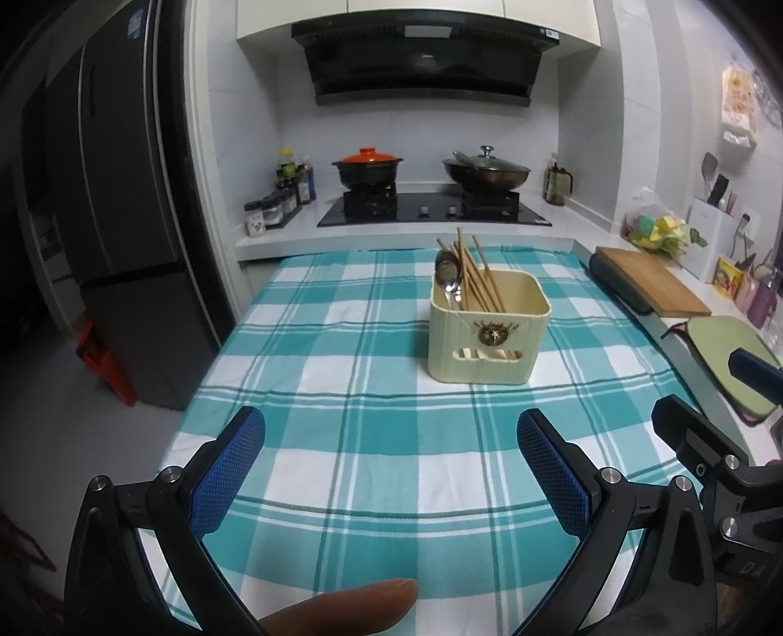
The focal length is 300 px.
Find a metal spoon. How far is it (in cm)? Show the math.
Pixel: (447, 263)
Edges: (447, 301), (449, 251)
Apparent span = √((449 - 447)² + (301 - 251)²) = 50 px
True span ≈ 7.5 cm
Distance = focal length · true span / apparent span = 300 · 7.5 / 50 = 45.0 cm
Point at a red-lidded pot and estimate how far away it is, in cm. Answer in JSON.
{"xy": [365, 170], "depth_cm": 90.8}
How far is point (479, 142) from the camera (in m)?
1.103
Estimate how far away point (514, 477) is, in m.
0.297
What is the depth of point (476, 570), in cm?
21.2
